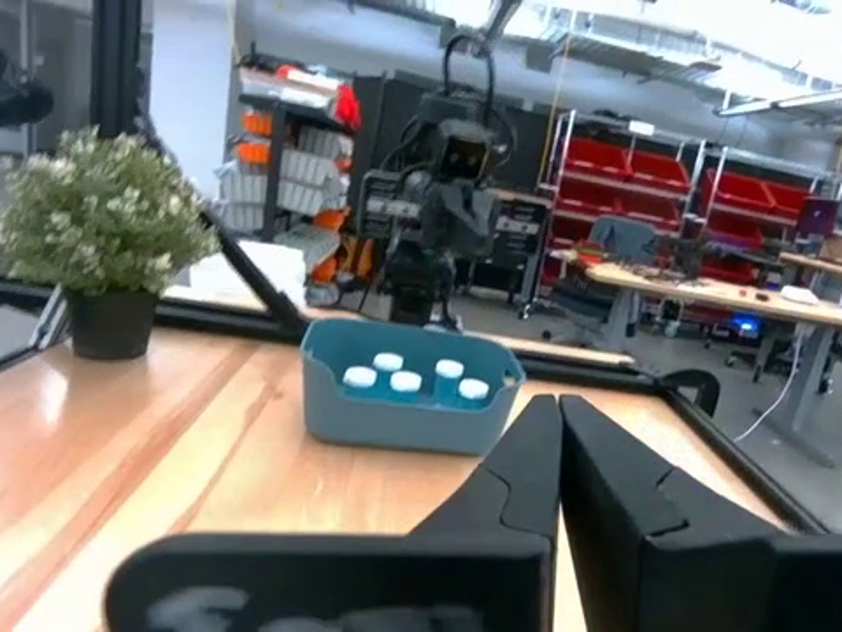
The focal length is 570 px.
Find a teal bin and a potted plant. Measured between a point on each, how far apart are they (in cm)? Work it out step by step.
Teal bin: pixel (349, 420), depth ~ 48.8 cm
Potted plant: pixel (97, 234), depth ~ 50.0 cm
Offset in the image plane ~ 28.1 cm
Depth offset = 50.0 - 48.8 = 1.2 cm
Total distance = sqrt(offset in the image plane**2 + depth offset**2) = sqrt(28.1**2 + 1.2**2) = 28.1 cm
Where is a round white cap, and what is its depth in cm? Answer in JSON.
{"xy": [404, 380], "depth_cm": 51.3}
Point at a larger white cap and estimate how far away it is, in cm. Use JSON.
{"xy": [470, 388], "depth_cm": 52.7}
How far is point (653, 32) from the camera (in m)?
4.772
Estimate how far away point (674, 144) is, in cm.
470.1
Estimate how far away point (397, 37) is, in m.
4.700
